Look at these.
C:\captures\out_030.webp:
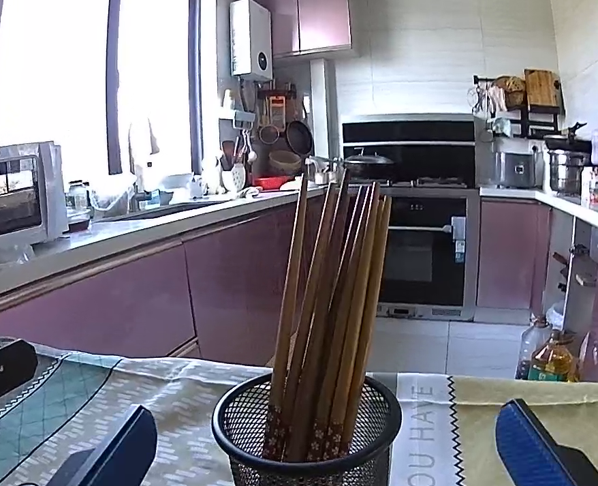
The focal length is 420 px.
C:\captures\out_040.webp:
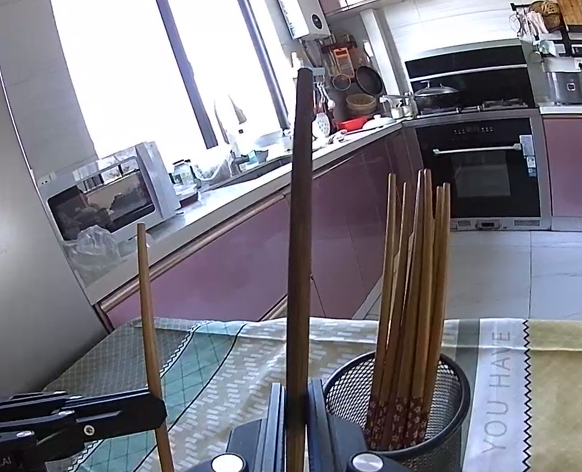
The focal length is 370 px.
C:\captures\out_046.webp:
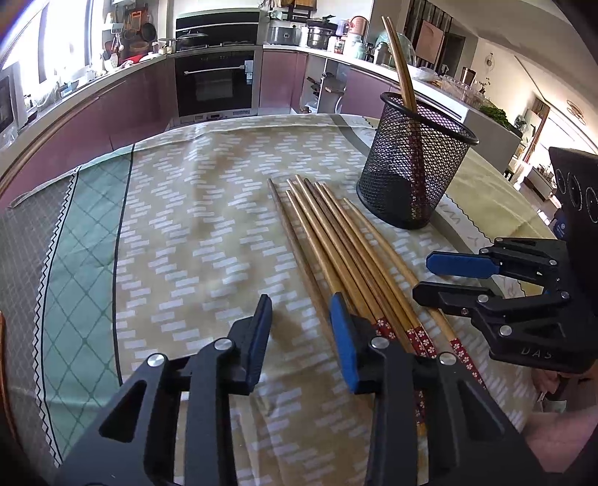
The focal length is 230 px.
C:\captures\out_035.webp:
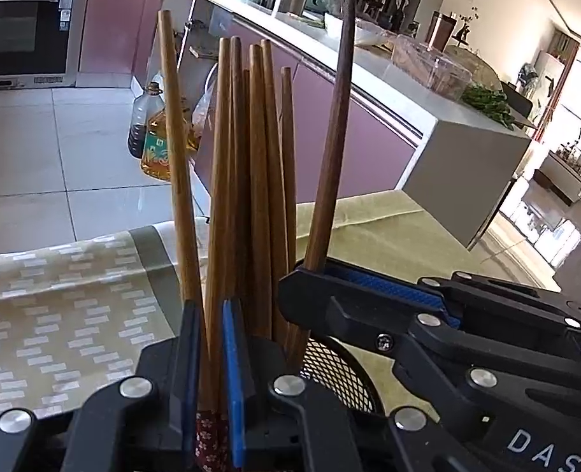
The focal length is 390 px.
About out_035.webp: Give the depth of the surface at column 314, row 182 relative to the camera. 0.95 meters
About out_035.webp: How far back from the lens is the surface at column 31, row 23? 1.54 meters
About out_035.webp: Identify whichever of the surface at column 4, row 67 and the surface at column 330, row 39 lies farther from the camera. The surface at column 4, row 67
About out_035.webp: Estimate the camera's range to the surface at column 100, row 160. 1.55 meters
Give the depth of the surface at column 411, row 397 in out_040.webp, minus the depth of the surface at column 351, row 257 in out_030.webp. -0.04 meters
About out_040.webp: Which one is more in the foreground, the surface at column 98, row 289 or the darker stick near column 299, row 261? The darker stick near column 299, row 261
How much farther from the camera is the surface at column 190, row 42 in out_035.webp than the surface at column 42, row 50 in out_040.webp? 0.43 meters
